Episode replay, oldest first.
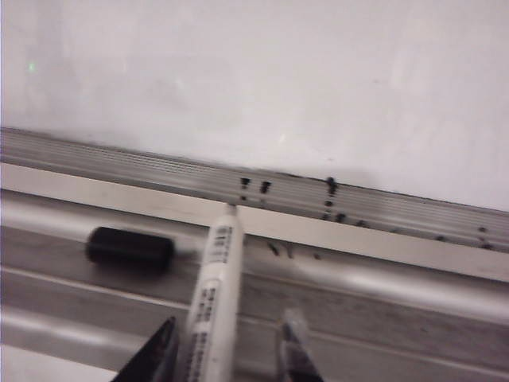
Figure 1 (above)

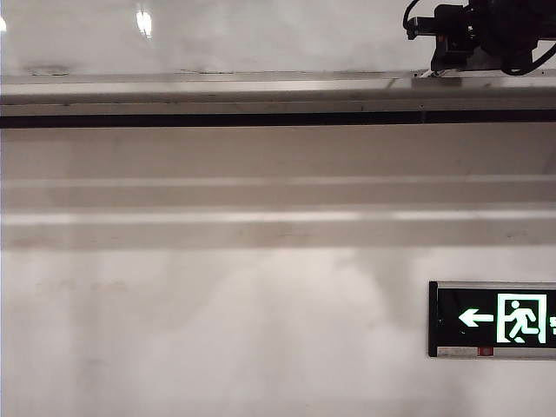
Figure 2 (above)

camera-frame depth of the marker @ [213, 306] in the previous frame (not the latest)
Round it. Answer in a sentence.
Looking through the camera, the marker @ [213, 306] in the previous frame (not the latest) is about 4 in away.
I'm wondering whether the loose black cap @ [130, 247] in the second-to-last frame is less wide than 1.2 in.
yes
